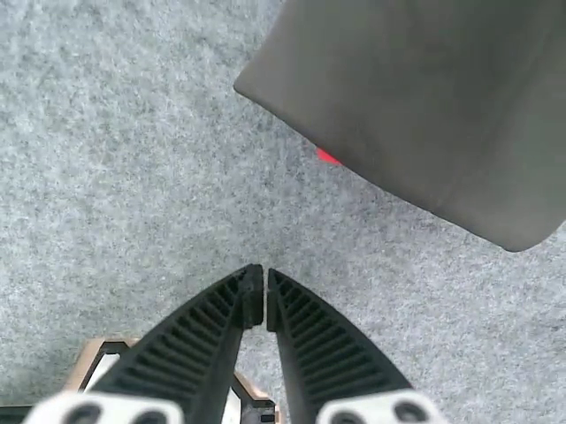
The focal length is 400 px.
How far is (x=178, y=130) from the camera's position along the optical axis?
0.222 metres

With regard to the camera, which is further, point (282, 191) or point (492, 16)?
point (282, 191)

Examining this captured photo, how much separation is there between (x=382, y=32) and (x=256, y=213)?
12.1 cm

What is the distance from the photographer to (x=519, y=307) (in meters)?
0.270

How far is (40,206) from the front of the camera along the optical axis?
0.233m

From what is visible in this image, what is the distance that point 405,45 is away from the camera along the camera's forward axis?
0.160m

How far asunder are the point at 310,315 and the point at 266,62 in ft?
0.358

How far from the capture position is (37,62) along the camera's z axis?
20.8 centimetres

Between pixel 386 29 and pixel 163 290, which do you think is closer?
pixel 386 29

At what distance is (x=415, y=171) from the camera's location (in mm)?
170

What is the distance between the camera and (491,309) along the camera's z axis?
0.269 m

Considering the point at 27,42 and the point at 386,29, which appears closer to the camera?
the point at 386,29

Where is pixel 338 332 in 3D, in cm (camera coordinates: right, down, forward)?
(1.5, 3.1, 10.2)

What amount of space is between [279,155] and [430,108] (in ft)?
0.297

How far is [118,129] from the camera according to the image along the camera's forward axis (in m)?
0.221

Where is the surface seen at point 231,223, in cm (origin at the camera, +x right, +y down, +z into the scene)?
(-2.9, 0.8, 24.1)

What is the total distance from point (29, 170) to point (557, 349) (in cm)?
36.2

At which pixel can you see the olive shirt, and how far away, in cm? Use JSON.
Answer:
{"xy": [424, 107], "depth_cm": 16.3}
